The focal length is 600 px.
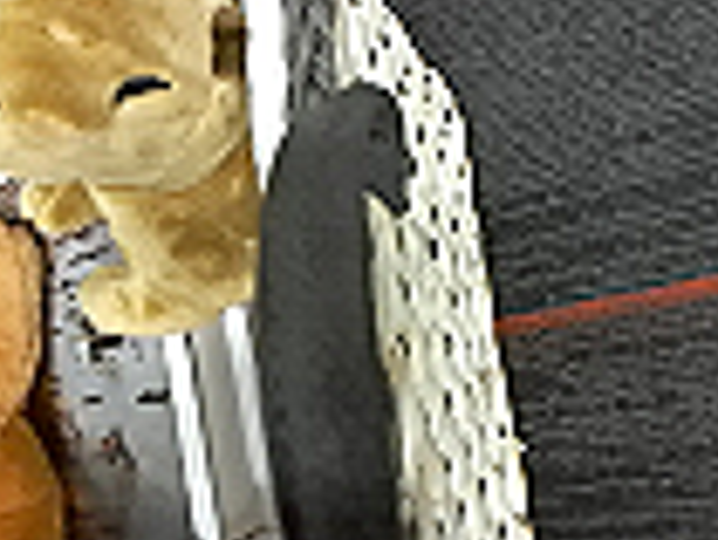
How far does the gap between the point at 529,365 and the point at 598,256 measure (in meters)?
0.055

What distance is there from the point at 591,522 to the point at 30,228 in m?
0.262

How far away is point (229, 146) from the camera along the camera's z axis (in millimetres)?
155

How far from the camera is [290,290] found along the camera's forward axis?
0.075 m

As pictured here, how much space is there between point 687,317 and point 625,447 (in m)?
0.058

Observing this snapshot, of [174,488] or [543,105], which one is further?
[543,105]

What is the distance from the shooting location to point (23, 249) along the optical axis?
22.4 centimetres

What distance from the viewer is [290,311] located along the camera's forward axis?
0.243ft

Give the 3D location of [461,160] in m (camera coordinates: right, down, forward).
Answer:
(0.042, -0.045, 0.254)

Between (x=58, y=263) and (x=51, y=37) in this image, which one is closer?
(x=51, y=37)

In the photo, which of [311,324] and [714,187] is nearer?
[311,324]

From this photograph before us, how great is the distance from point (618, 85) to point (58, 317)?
0.253 meters

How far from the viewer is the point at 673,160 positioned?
256mm

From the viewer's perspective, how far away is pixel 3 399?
0.199m

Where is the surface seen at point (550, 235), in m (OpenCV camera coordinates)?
(0.083, -0.015, 0.269)

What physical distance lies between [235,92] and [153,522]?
154 mm

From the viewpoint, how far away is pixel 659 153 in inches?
10.17

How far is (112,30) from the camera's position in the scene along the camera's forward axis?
0.393 feet

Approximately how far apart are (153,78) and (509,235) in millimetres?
187

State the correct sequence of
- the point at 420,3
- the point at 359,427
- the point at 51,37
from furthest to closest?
1. the point at 420,3
2. the point at 51,37
3. the point at 359,427

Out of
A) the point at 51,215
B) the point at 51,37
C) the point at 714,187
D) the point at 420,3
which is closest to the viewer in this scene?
the point at 51,37

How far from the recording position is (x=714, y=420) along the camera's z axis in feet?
0.799

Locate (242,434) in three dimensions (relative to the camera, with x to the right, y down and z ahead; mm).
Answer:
(-46, 64, 229)
